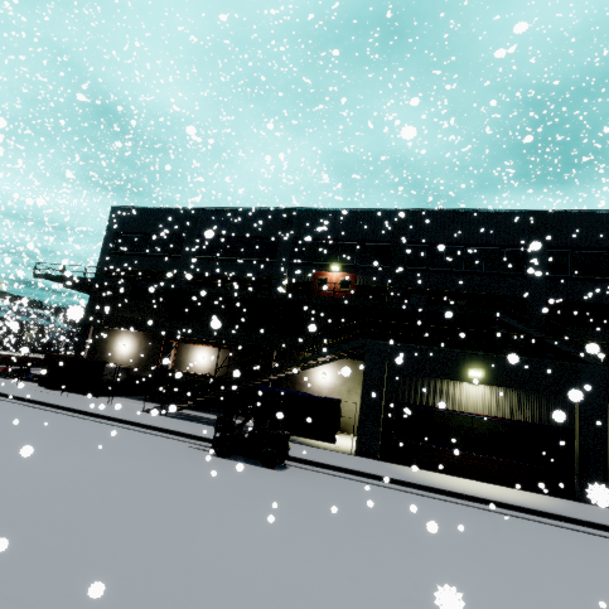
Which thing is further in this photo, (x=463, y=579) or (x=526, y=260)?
(x=526, y=260)

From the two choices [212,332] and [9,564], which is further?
[212,332]

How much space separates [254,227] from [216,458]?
19.9m

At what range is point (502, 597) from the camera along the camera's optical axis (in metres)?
7.17

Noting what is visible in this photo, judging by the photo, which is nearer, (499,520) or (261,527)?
(261,527)

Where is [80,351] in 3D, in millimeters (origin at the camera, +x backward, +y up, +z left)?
(-31784, -3733, 18223)

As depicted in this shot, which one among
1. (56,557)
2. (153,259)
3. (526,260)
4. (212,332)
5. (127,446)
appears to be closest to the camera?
(56,557)

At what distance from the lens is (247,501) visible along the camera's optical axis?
9.90 meters

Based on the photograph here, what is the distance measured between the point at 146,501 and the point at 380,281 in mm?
21018

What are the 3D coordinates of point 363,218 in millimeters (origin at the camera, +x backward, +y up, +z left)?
(-28307, 6039, -4065)

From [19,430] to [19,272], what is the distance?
5.52 meters

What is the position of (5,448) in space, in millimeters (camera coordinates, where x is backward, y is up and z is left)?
(-10900, -3991, 8345)

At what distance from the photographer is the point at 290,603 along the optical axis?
579 cm

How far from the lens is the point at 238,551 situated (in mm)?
7108

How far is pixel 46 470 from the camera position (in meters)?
9.59

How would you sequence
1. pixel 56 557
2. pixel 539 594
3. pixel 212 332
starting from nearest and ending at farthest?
1. pixel 56 557
2. pixel 539 594
3. pixel 212 332

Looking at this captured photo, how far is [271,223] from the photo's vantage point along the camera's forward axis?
98.6 feet

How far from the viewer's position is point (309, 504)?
34.2 feet

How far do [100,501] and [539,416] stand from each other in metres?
15.6

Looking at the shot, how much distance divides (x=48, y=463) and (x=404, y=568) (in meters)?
8.85

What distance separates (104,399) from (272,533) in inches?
768

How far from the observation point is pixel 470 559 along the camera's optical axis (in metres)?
8.65

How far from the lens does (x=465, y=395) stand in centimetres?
1711
